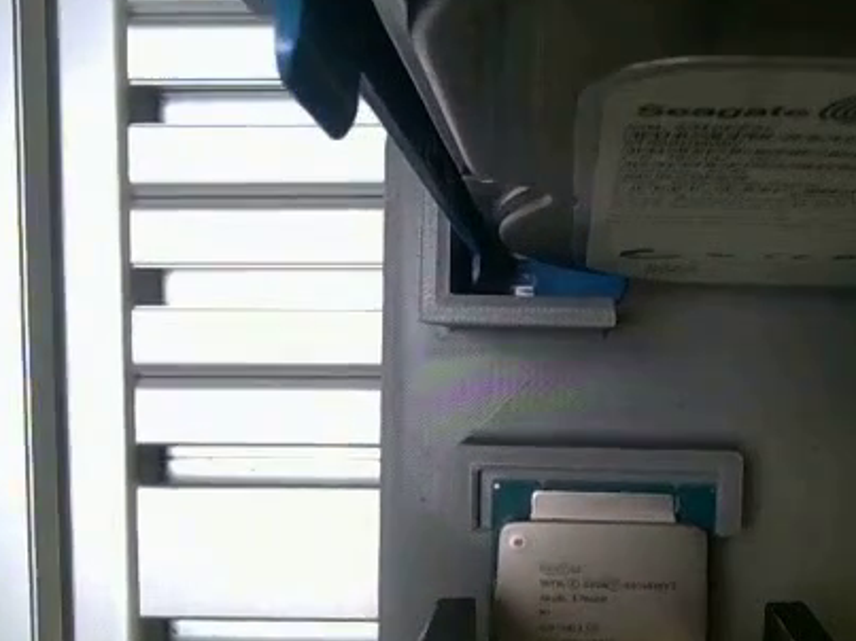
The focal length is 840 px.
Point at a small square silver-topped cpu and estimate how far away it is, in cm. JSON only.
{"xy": [602, 601], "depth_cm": 16.6}
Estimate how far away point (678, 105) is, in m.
0.062
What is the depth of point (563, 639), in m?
0.167
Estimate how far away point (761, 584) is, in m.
0.178
